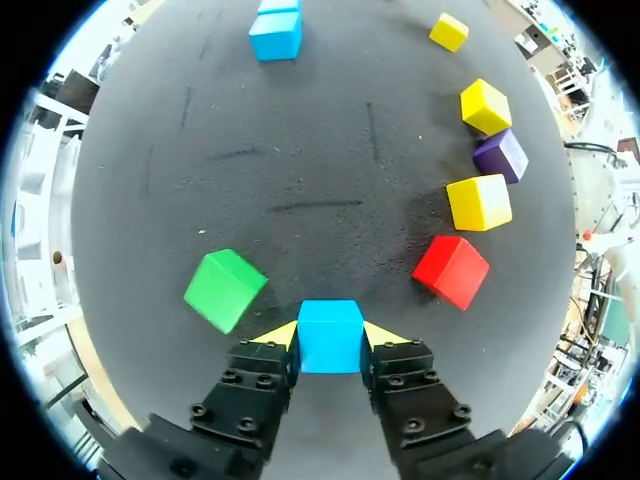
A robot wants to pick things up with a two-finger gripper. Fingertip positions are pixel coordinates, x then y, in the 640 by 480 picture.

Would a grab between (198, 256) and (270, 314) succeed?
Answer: Yes

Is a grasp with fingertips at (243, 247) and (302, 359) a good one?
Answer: No

